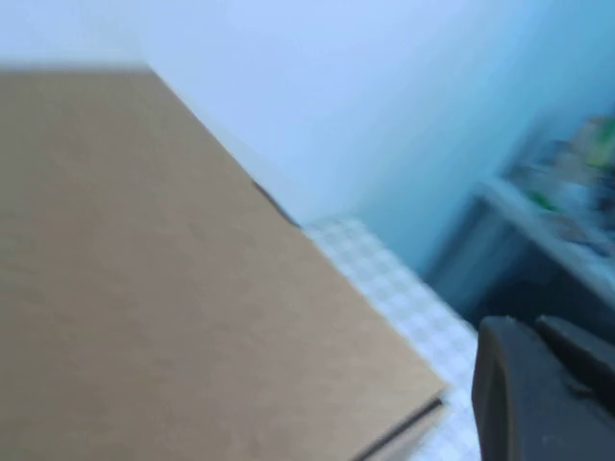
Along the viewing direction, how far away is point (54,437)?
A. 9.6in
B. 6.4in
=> A
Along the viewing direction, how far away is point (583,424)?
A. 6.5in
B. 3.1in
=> B
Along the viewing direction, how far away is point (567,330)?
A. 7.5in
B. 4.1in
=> B
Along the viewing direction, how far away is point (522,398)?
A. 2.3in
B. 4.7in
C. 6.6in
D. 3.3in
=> D
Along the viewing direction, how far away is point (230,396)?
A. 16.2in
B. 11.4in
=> B
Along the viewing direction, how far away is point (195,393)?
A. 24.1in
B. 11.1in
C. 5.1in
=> B
